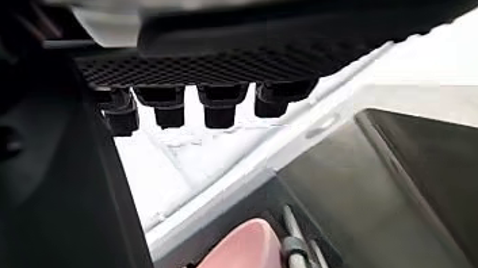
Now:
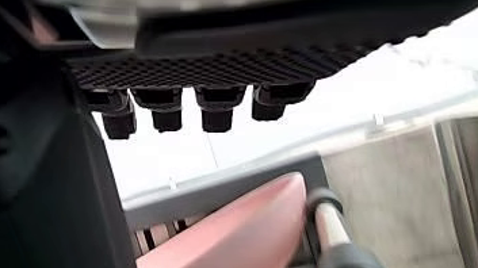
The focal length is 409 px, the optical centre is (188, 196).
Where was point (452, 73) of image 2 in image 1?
hidden
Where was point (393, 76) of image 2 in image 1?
hidden
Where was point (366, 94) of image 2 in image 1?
hidden
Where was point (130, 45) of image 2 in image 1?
on the gripper
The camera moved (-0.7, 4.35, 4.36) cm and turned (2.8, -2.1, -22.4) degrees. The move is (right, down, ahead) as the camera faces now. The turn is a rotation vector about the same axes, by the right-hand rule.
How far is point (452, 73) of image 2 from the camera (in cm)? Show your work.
In image 1: hidden, so can't triangulate
Estimated depth ≈ 35.1 cm
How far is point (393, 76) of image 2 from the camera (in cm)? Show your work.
In image 1: hidden, so can't triangulate
Estimated depth ≈ 36.3 cm
